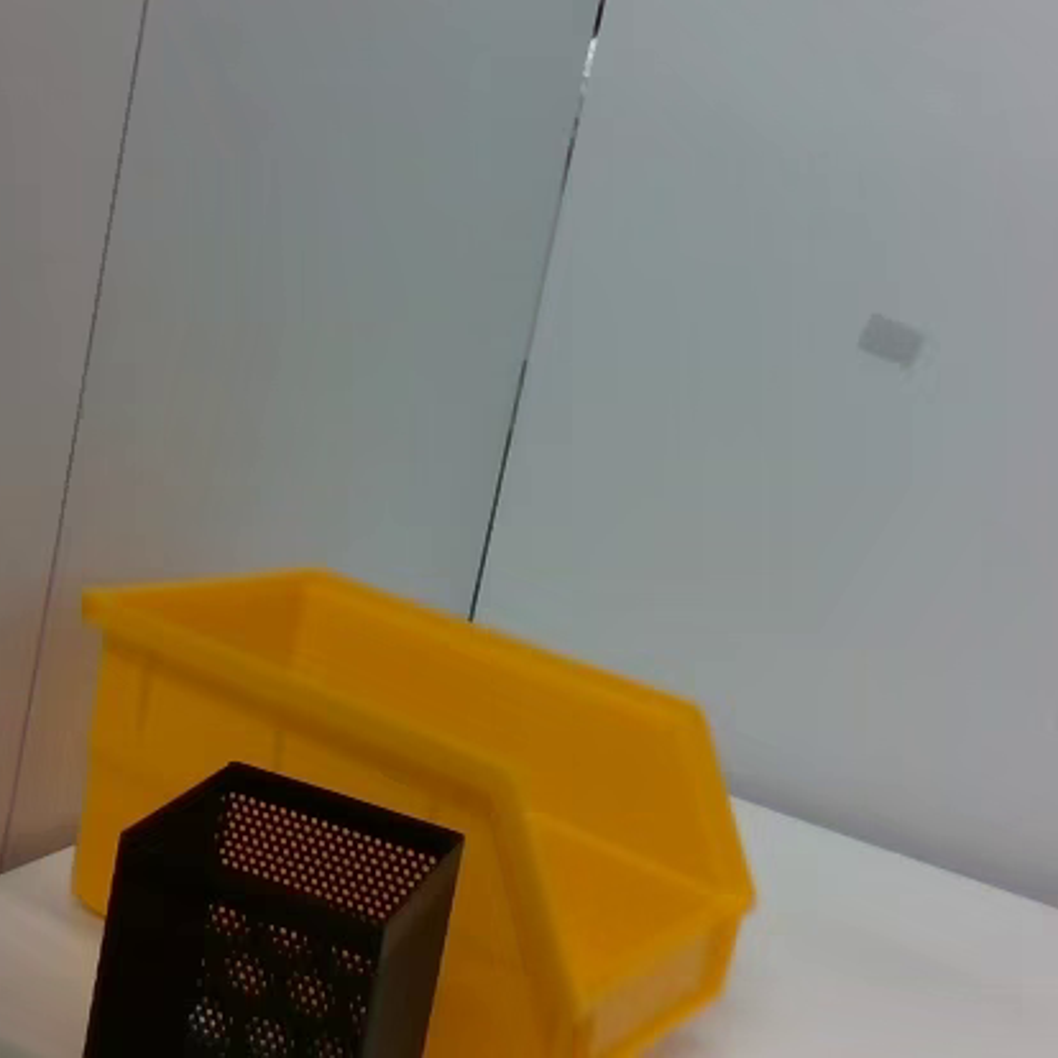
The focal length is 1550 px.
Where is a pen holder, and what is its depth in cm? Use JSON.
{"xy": [264, 931], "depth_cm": 36.8}
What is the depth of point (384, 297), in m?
0.78
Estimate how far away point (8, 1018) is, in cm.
50.3
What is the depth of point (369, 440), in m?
0.80
